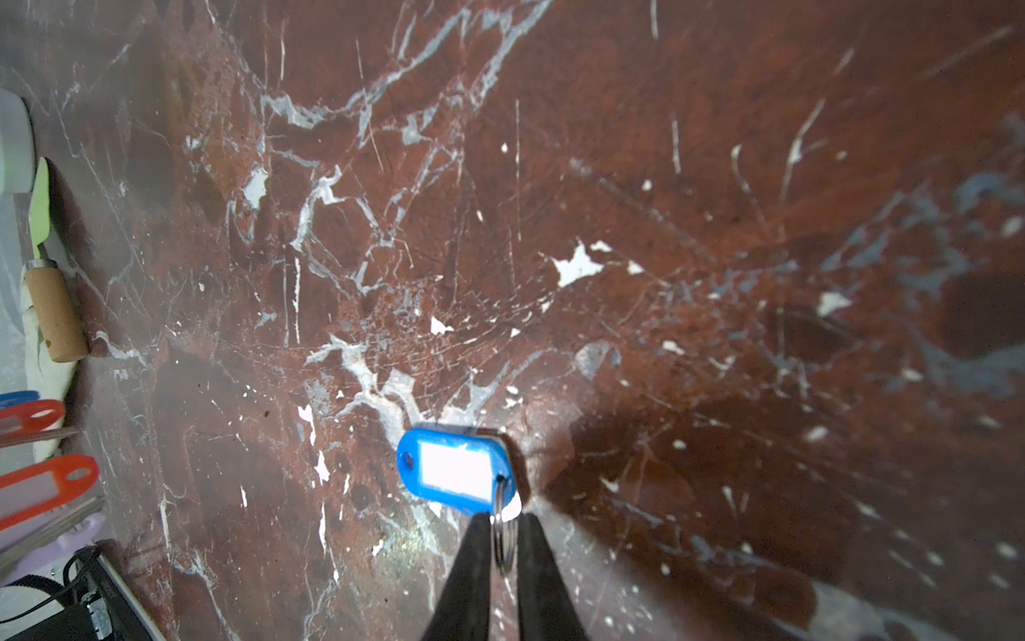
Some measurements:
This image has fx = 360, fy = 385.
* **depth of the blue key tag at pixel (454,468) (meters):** 0.12
